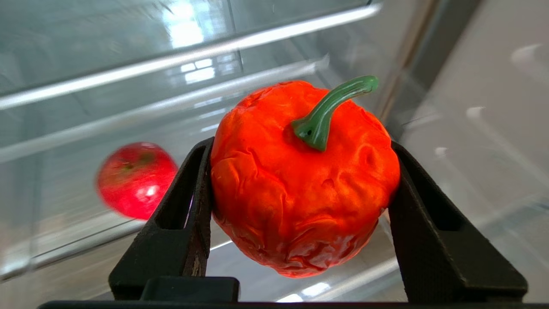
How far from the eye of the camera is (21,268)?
13.34 inches

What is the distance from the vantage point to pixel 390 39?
0.809 ft

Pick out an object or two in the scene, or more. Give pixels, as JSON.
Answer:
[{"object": "green stem", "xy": [316, 127]}]

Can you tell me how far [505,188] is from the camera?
0.197m

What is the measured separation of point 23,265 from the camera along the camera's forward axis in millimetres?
340

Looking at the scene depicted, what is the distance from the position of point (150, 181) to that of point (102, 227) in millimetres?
147

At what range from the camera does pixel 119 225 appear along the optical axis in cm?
35.7

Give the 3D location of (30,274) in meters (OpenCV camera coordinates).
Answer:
(-0.300, 0.147, 0.335)

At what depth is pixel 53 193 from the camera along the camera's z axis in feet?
1.031

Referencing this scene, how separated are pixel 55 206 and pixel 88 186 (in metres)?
0.043

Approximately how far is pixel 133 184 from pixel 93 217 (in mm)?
130

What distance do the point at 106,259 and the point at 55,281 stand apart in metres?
0.059

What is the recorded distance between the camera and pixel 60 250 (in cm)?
34.9

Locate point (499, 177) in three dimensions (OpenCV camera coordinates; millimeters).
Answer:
(166, 16, 198)

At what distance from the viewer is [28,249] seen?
1.086 feet
